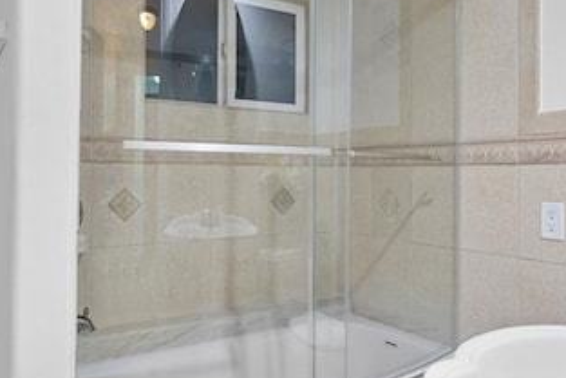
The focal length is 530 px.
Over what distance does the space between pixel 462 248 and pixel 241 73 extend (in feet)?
3.47

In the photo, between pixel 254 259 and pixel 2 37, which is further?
pixel 254 259

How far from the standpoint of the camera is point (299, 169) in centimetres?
180

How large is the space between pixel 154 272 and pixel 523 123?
131 cm

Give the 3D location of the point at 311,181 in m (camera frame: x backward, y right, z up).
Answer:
(-1.80, 0.10, 0.03)

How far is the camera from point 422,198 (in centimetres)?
206

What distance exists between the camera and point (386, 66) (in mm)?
1991

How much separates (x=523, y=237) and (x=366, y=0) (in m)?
0.98

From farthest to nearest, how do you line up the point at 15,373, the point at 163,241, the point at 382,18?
the point at 382,18 → the point at 163,241 → the point at 15,373

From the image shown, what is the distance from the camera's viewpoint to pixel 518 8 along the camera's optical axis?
72.3 inches

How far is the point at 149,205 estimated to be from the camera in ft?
5.15

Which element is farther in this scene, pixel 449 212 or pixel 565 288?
pixel 449 212

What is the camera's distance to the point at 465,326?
79.2 inches

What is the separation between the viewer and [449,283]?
6.75 ft

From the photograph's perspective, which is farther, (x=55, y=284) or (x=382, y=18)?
(x=382, y=18)

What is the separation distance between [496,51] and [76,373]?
1678 mm

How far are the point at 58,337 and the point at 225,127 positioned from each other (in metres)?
0.84

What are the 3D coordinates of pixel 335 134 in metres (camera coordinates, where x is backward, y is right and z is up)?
(-1.81, 0.18, 0.19)

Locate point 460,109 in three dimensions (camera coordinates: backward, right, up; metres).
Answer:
(-2.05, 0.68, 0.31)

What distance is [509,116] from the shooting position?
1.87 m

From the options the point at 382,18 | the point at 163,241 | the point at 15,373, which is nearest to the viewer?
the point at 15,373

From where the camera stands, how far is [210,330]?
1758 mm

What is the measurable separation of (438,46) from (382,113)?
0.36m
